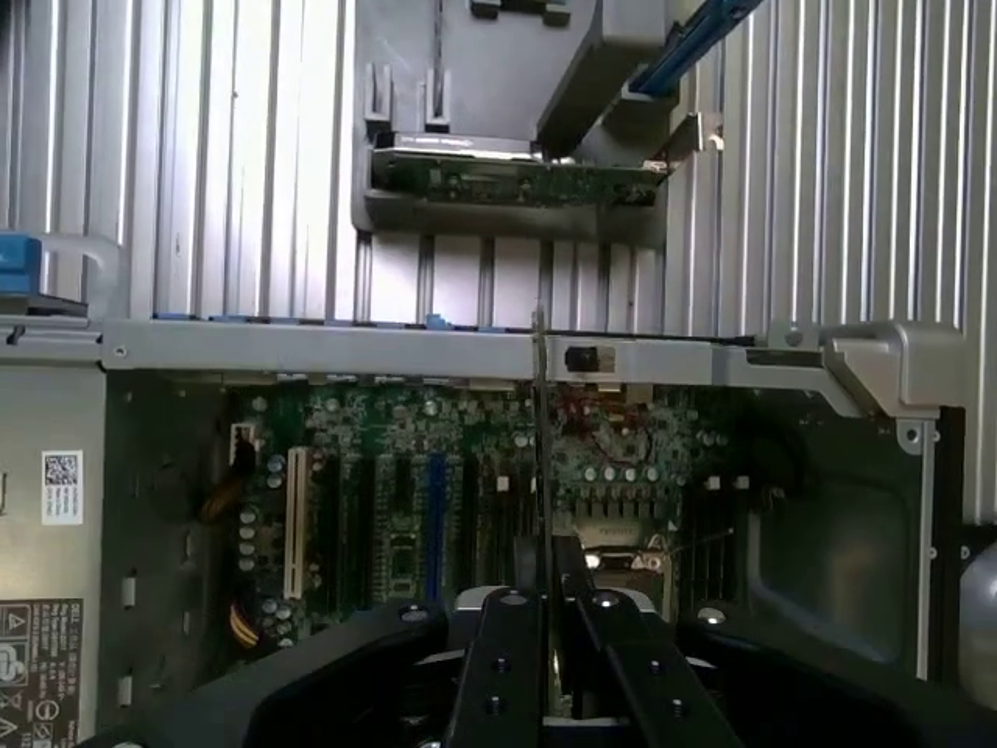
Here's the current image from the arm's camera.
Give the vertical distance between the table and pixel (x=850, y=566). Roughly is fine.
117 mm

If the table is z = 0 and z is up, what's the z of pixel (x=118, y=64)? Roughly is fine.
0 mm

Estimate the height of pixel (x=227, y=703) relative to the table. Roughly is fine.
312 mm

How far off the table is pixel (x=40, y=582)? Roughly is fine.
165 mm

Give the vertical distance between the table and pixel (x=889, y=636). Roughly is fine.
149 mm

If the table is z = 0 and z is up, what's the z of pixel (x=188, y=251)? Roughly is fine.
0 mm

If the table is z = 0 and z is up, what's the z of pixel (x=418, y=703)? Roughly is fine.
293 mm

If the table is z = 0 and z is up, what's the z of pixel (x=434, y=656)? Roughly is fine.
293 mm

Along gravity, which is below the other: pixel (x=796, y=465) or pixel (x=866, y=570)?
pixel (x=796, y=465)

